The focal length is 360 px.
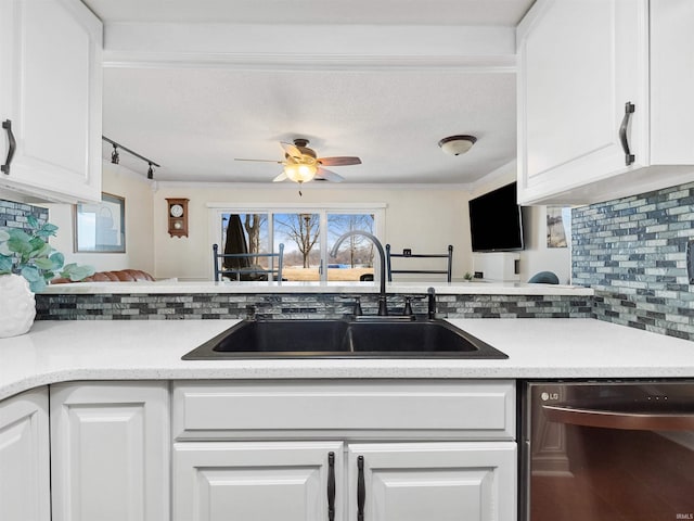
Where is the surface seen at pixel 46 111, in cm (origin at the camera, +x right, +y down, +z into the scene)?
(-97, -48, 115)

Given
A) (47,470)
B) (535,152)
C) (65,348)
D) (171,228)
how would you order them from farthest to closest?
1. (171,228)
2. (535,152)
3. (65,348)
4. (47,470)

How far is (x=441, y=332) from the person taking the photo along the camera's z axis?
4.44 feet

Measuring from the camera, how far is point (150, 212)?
528cm

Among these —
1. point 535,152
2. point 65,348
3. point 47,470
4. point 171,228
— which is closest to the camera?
point 47,470

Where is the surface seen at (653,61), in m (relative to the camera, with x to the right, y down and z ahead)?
(0.76, -0.49, 0.88)

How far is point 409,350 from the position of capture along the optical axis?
1396 mm

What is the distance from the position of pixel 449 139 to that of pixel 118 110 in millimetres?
2796

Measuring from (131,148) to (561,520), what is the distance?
436 cm

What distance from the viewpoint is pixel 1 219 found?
1.33 meters

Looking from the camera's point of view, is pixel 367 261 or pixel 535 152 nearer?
pixel 535 152

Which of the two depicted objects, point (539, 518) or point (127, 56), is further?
point (127, 56)

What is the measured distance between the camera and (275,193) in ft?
18.0

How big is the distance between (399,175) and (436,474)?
4466mm

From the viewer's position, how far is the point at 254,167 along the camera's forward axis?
4.55 m

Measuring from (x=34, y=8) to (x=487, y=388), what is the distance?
173cm

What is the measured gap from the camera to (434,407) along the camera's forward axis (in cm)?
88

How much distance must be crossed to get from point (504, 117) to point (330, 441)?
9.56 feet

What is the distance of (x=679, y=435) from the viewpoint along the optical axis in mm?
831

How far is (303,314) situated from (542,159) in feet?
3.55

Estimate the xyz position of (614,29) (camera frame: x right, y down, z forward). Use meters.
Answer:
(0.72, -0.62, 0.96)

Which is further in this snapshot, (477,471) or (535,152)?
(535,152)

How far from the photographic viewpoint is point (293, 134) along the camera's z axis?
3346 millimetres
